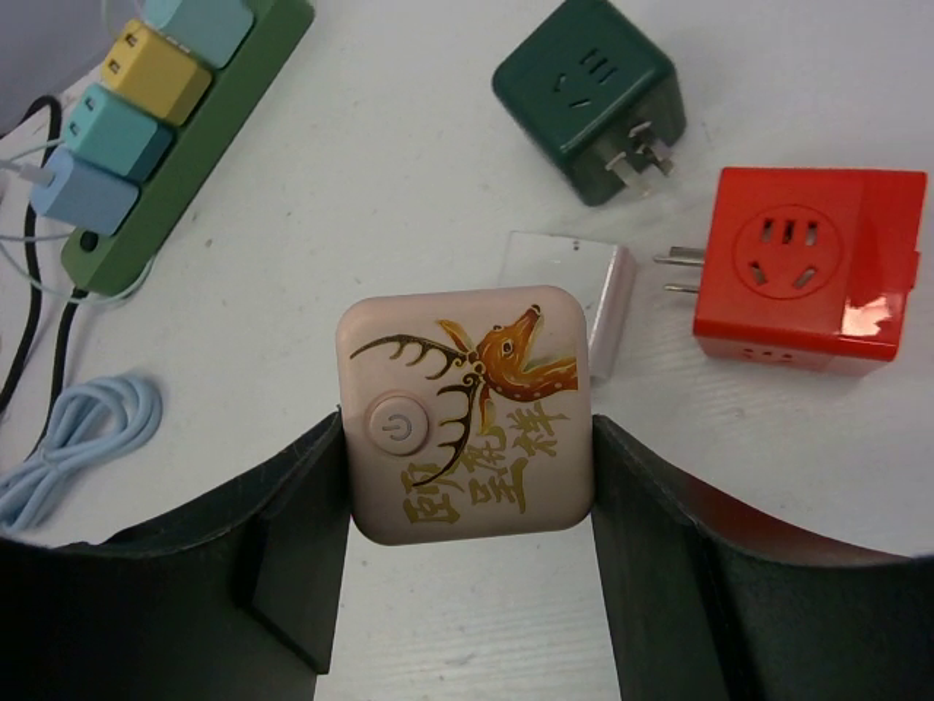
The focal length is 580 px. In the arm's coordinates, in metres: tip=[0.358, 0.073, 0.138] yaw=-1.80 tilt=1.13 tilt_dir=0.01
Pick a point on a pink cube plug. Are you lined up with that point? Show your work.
Pink cube plug: pixel (467, 380)
Where the gripper would land, going straight down: (473, 428)
Error right in the image ≈ 0.011 m
Error up in the image ≈ 0.009 m
Image right, in the arm's axes = (cos(yaw), sin(yaw)) = (cos(-1.80), sin(-1.80)) = (-0.227, -0.974)
Image up, in the arm's axes = (-sin(yaw), cos(yaw)) = (0.974, -0.227)
Move = error right × image right + error up × image up = 0.011 × (-0.227, -0.974) + 0.009 × (0.974, -0.227) = (0.006, -0.013) m
Goal = tip + move = (0.358, 0.073) + (0.006, -0.013) = (0.364, 0.060) m
Distance to move = √(0.006² + (-0.013)²) = 0.014 m
Lined up (within 0.02 m)? 0.014 < 0.02, so yes
